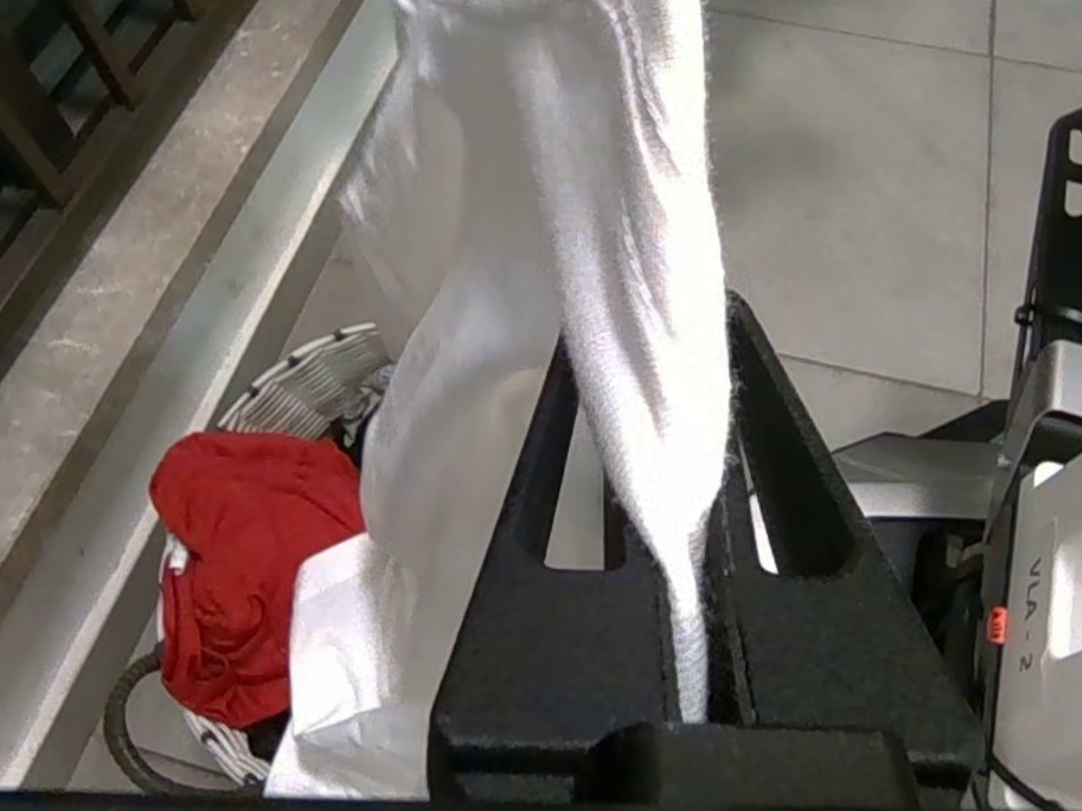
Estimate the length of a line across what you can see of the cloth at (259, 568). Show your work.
Real span ≈ 20.1 cm
Edges: (251, 433), (269, 718)
Apparent span = √((269 - 251)² + (718 - 433)²) = 286 px
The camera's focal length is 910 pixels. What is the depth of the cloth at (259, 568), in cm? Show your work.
Depth = focal length · real span / apparent span = 910 · 20.1 / 286 = 64.0 cm
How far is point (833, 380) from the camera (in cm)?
111.0
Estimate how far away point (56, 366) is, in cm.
79.6
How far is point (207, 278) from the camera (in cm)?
91.2
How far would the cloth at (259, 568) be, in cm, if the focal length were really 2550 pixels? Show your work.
Depth = focal length · real span / apparent span = 2550 · 20.1 / 286 = 179.2 cm
